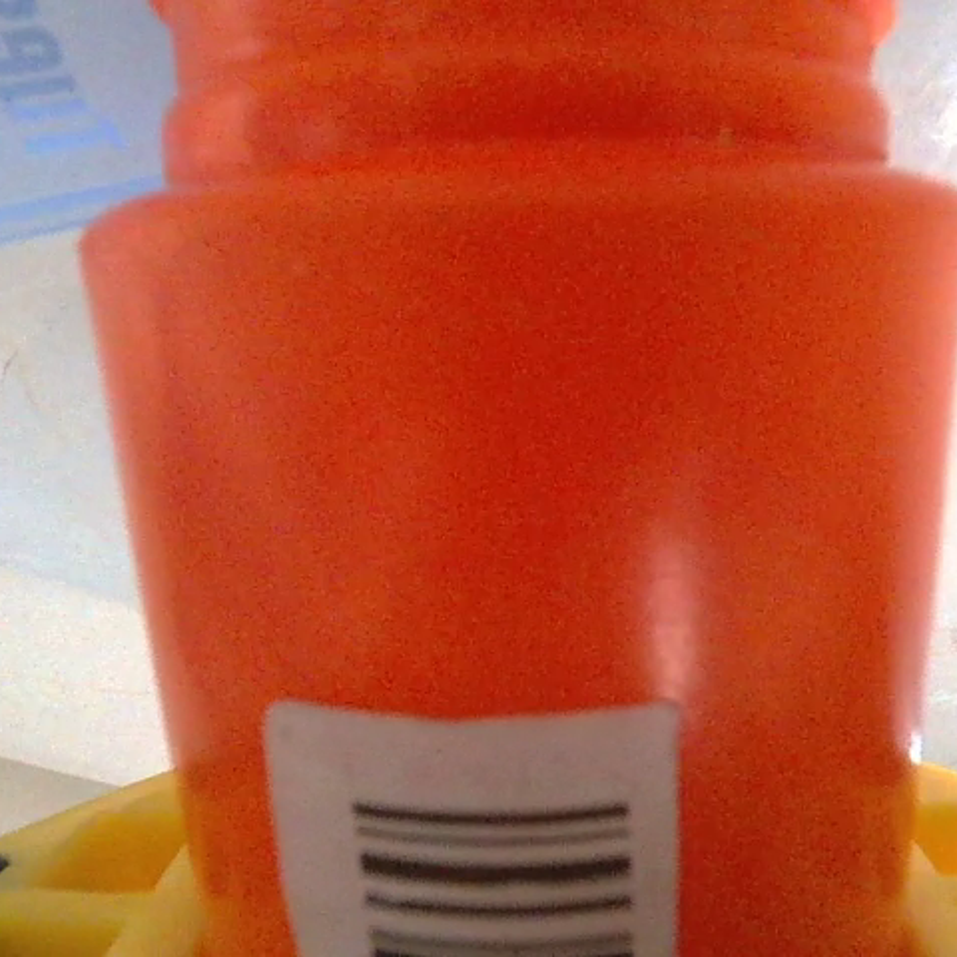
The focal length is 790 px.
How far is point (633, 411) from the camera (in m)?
0.044
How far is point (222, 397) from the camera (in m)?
0.047
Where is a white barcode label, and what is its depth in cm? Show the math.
Location: (501, 836)
Edges: (278, 829), (676, 829)
Apparent span = 676 - 278 = 398 px
Actual span ≈ 2.6 cm
Distance from the camera = focal length * actual span / apparent span = 790 * 2.6 / 398 = 5.2 cm
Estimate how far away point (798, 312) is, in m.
0.046
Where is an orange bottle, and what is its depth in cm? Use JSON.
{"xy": [529, 323], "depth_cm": 4.3}
